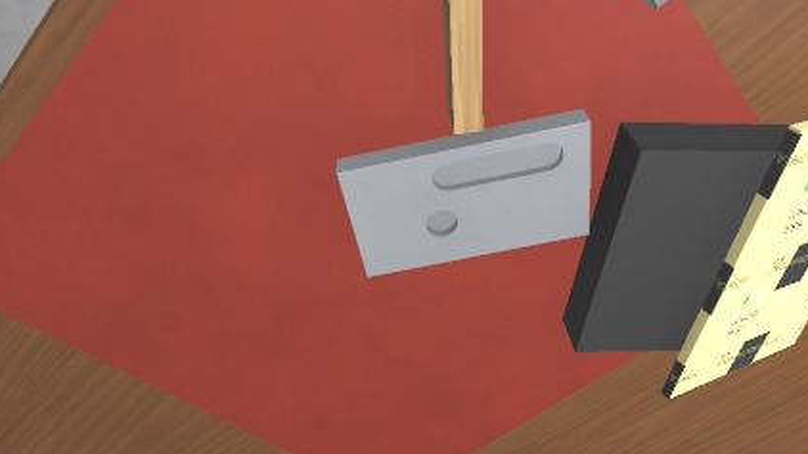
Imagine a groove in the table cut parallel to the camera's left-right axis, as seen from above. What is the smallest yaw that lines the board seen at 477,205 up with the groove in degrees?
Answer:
11 degrees
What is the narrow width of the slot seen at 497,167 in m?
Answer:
0.014 m
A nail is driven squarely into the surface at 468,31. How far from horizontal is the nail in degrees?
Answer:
90 degrees
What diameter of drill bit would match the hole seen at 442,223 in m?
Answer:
0.015 m
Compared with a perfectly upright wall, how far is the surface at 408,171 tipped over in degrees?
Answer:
89 degrees
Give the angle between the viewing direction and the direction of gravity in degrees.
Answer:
35 degrees
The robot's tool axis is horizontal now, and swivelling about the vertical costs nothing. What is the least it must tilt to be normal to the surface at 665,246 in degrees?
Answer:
90 degrees
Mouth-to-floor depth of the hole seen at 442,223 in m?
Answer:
0.005 m
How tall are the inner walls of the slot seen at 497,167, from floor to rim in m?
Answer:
0.004 m
